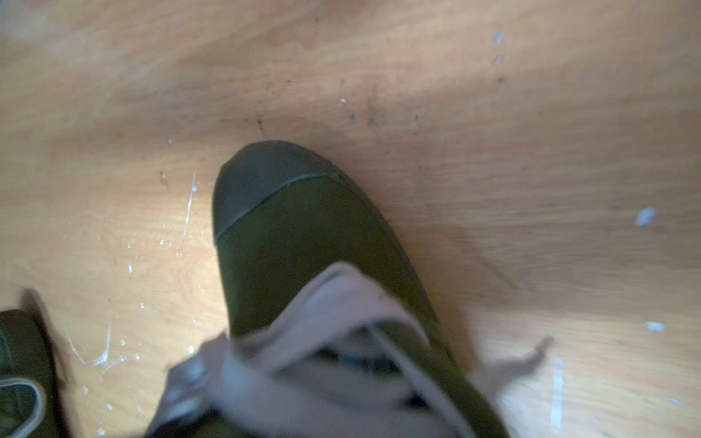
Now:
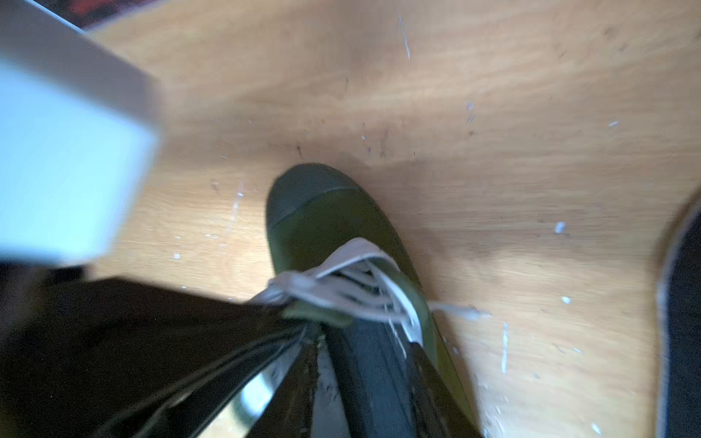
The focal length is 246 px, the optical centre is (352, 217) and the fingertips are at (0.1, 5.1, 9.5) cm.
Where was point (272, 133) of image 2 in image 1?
[224, 104]
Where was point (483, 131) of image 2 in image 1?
[520, 76]
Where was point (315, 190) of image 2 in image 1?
[275, 181]
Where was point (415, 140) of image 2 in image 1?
[416, 98]
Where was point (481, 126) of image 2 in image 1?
[515, 68]
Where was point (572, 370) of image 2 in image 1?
[663, 428]
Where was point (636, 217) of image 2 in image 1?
out of view
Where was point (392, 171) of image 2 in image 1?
[386, 145]
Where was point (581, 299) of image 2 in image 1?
[681, 325]
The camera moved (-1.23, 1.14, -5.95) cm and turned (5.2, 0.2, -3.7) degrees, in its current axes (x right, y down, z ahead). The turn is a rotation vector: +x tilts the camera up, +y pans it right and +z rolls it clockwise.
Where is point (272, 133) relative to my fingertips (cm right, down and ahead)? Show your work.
Match in image 1: (224, 104)
Lens distortion: small
Corrected for the turn = (224, 104) rotated by (-5.2, -0.2, 3.7) degrees = (234, 122)
Shift in x = 234 - 272 = -38 px
Pixels from centre = 234 - 352 = -118 px
Depth = (focal length × move right - pixels from centre × move ahead) / shift = (246 × (-1.23) - (-118) × (-5.95)) / (-38) = (-302.58 - 702.1) / (-38) = -1004.68 / (-38) = 26.4 cm
Right of the camera ≈ -8.6 cm
Down from the camera ≈ -8.4 cm
Offset = (right, down, depth) - fingertips = (-8.6, -8.4, 26.4) - (0.1, 5.1, 9.5) = (-8.7, -13.5, 16.9) cm
Would closing now pinch that exact spot? no
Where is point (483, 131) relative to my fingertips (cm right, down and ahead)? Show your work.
Match in image 1: (520, 76)
Lens distortion: small
Corrected for the turn = (520, 76) rotated by (-5.2, -0.2, 3.7) degrees = (519, 115)
Shift in x = 519 - 483 = 36 px
Pixels from centre = 519 - 352 = 167 px
Depth = (focal length × move right - pixels from centre × move ahead) / shift = (246 × (-1.23) - 167 × (-5.95)) / 36 = (-302.58 - (-993.65)) / 36 = 691.07 / 36 = 19.2 cm
Right of the camera ≈ 10.2 cm
Down from the camera ≈ -6.2 cm
Offset = (right, down, depth) - fingertips = (10.2, -6.2, 19.2) - (0.1, 5.1, 9.5) = (10.1, -11.3, 9.7) cm
Would closing now pinch that exact spot? no
